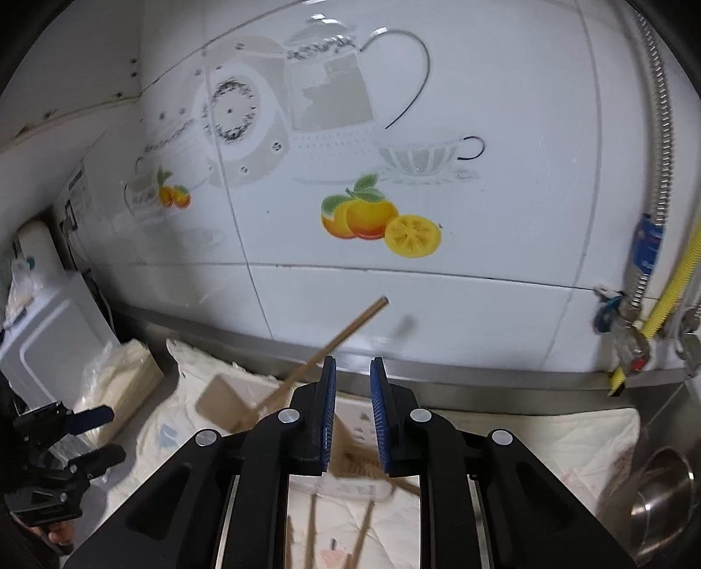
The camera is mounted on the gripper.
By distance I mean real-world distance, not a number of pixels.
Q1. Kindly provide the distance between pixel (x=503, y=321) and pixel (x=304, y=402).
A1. Approximately 8.3 inches

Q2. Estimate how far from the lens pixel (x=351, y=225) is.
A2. Approximately 8.7 inches

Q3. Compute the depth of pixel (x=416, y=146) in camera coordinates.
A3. Approximately 6.6 inches

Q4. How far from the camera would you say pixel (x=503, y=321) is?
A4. Approximately 8.9 inches

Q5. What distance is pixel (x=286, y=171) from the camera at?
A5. Approximately 8.2 inches

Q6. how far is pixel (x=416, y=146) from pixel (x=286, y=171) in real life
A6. Approximately 4.3 inches

